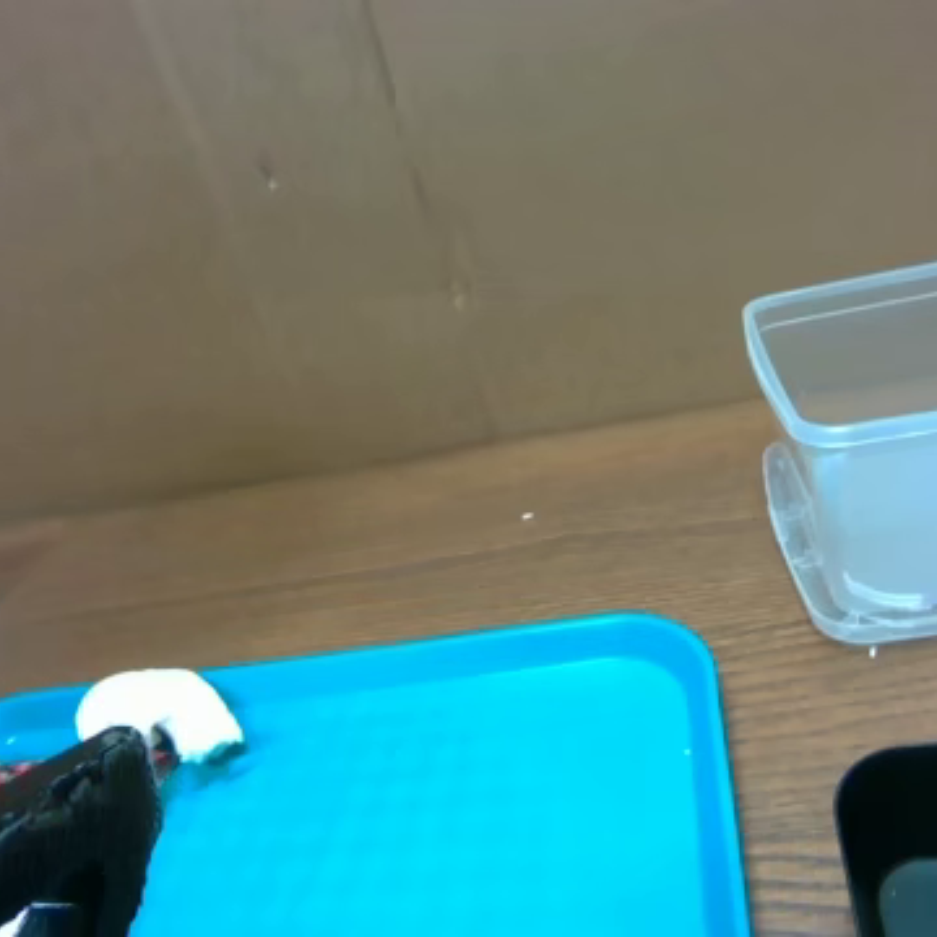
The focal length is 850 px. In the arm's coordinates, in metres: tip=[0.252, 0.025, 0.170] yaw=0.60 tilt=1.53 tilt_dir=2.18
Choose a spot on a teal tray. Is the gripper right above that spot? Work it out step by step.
Teal tray: at (472, 789)
Going straight down, the gripper lands: below the image
Offset right in the image ≈ -0.079 m
Offset up in the image ≈ 0.177 m
Image right, in the arm's axes = (cos(yaw), sin(yaw)) = (cos(0.60), sin(0.60)) = (0.825, 0.565)
Image up, in the arm's axes = (-sin(yaw), cos(yaw)) = (-0.565, 0.825)
Move = offset right × image right + offset up × image up = -0.079 × (0.825, 0.565) + 0.177 × (-0.565, 0.825) = (-0.165, 0.101) m
Target = tip + move = (0.252, 0.025) + (-0.165, 0.101) = (0.087, 0.126) m
Distance to move = √((-0.165)² + 0.101²) = 0.193 m
Lined up (within 0.02 m)? 0.193 ≥ 0.02, so no
